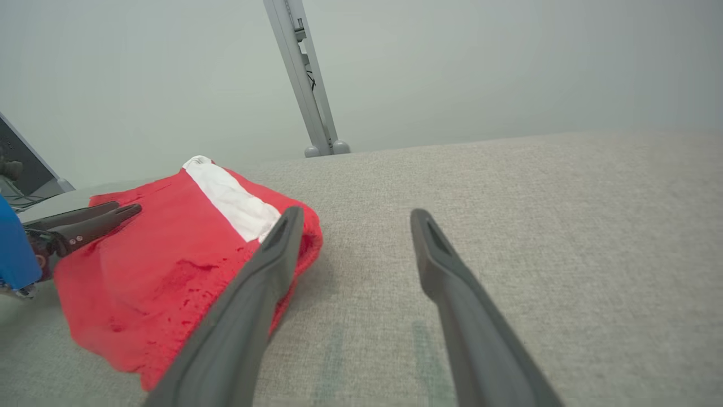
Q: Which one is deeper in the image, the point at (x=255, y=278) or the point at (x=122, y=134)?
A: The point at (x=122, y=134) is further away.
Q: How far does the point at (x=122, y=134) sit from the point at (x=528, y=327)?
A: I'd say 39.1 inches.
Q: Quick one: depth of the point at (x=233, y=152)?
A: That's 28.2 inches.
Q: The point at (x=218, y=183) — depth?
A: It's about 11.2 inches away.
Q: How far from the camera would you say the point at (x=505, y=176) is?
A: It's roughly 9.6 inches from the lens.
